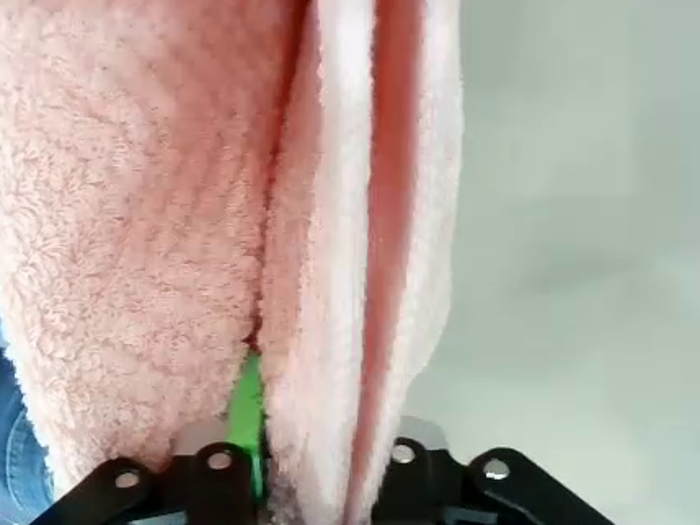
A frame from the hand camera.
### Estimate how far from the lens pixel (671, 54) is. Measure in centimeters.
Approx. 41.6 cm

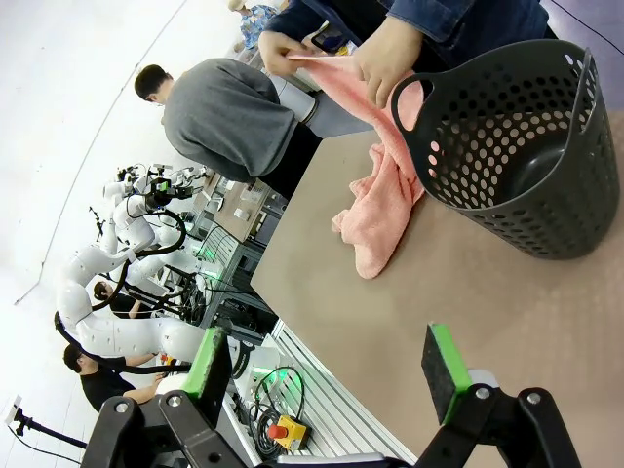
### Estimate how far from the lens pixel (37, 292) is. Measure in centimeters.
Approx. 290.1 cm

